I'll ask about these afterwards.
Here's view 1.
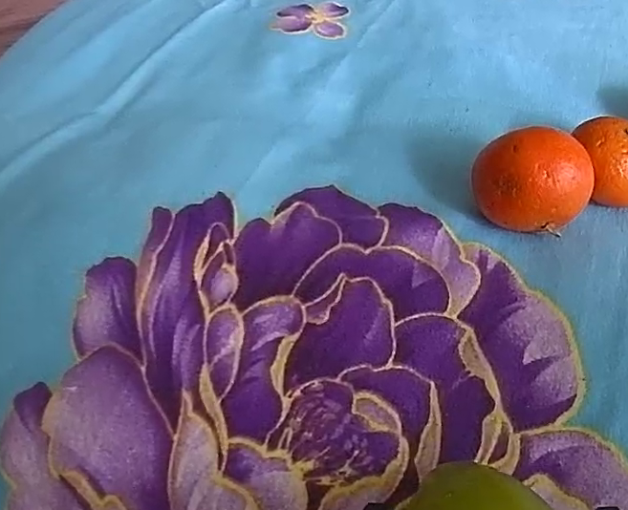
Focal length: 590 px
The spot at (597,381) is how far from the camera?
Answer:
5.5 in.
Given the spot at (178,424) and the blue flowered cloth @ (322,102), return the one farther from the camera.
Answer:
The blue flowered cloth @ (322,102).
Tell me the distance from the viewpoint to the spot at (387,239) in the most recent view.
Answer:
7.1 in.
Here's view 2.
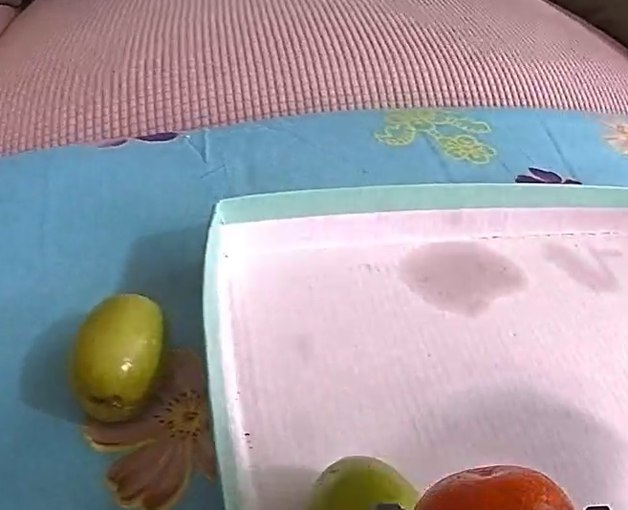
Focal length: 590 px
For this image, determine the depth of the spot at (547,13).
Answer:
23.5 in.
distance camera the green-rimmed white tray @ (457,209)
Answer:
11.1 in.
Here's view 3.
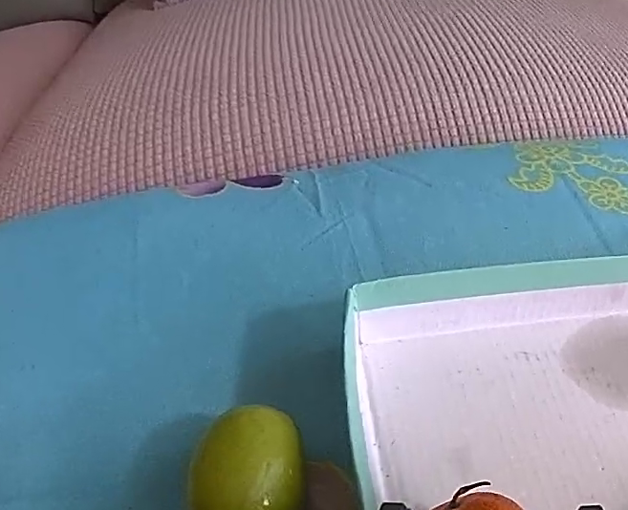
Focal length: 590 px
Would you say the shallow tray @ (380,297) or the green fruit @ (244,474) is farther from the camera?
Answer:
The shallow tray.
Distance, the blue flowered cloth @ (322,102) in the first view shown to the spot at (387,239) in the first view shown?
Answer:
3.3 in.
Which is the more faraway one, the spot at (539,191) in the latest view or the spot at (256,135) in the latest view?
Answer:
The spot at (256,135) in the latest view.
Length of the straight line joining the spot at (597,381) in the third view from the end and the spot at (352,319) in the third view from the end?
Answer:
2.7 in.
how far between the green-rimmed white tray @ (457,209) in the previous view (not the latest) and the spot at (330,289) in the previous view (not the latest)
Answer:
3.0 in.
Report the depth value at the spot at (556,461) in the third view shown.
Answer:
7.1 in.
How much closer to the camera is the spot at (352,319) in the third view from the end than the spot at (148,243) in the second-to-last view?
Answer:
4.8 in.
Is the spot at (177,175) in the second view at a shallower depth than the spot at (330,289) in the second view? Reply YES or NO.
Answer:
NO.
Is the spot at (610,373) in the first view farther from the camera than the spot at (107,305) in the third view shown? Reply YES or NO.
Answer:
NO.
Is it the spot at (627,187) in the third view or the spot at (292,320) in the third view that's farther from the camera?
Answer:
The spot at (627,187) in the third view.
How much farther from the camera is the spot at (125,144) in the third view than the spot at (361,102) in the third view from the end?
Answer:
6.1 in.
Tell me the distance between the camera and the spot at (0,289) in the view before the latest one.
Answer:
10.2 in.
